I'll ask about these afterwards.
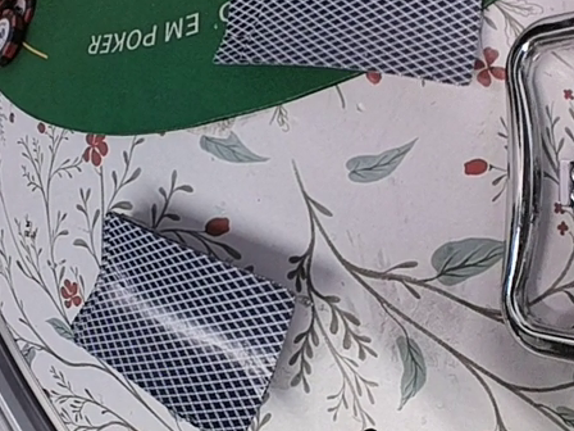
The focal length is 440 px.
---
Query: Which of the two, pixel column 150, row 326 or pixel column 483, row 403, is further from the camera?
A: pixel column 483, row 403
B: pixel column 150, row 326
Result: B: pixel column 150, row 326
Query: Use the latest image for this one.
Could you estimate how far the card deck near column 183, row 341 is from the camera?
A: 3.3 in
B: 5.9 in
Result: B: 5.9 in
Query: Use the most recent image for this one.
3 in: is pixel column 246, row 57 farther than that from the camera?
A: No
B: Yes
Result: B: Yes
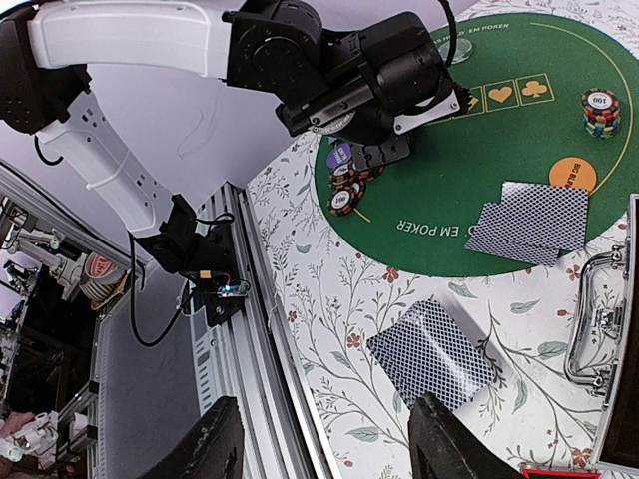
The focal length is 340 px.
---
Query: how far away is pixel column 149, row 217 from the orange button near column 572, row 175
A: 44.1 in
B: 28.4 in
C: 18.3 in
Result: C: 18.3 in
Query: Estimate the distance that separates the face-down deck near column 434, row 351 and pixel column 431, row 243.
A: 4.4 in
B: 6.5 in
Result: A: 4.4 in
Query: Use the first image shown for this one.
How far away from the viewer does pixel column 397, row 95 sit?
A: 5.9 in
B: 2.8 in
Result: A: 5.9 in
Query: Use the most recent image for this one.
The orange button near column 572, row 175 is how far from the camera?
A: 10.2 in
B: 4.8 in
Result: A: 10.2 in
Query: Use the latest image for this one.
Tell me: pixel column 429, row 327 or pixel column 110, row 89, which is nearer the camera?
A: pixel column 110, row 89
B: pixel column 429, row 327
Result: B: pixel column 429, row 327
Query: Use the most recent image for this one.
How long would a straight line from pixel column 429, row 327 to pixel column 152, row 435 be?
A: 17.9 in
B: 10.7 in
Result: A: 17.9 in
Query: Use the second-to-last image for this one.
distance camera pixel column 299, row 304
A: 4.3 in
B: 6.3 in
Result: B: 6.3 in
